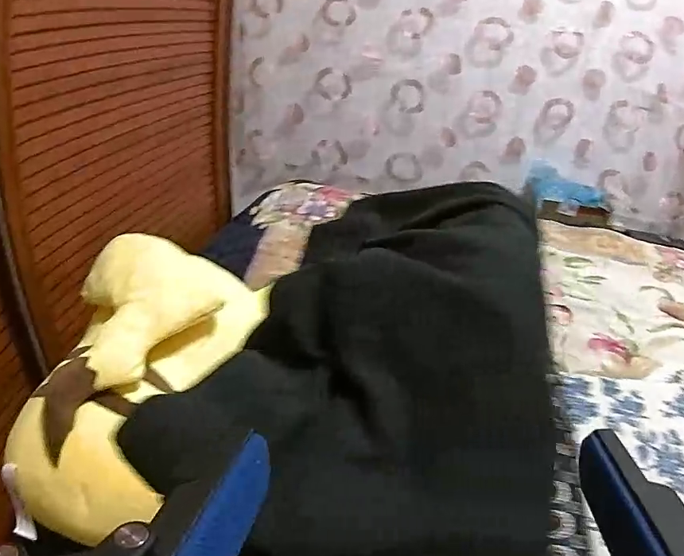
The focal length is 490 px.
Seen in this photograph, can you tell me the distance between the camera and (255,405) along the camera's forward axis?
18.5cm

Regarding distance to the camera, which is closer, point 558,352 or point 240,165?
point 558,352

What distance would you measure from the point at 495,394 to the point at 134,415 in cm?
13.8

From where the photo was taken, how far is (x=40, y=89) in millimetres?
546

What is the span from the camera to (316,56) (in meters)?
1.865

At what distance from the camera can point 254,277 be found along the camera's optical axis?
0.949m

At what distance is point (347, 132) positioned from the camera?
1984 millimetres

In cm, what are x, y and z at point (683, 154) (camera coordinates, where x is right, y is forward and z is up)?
(142.9, 169.5, 56.7)

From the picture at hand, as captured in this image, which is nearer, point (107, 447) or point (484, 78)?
point (107, 447)

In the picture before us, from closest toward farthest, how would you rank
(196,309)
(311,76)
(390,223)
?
(390,223), (196,309), (311,76)

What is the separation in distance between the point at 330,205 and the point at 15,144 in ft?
2.912

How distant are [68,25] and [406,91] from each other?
1.504 m

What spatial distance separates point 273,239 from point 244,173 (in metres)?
1.121

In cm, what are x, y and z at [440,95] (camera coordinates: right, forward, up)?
(37.0, 185.0, 73.3)

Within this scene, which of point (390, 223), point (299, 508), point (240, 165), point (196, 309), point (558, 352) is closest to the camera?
point (299, 508)

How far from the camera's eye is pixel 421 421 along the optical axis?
19.0 centimetres

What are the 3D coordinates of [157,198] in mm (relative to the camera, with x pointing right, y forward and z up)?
(-366, 914, 158)

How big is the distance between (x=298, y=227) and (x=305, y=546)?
3.491ft

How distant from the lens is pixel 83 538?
34.3 centimetres

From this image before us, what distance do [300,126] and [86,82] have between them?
1428 mm

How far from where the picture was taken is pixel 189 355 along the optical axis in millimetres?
498

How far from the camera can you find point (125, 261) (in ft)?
1.635
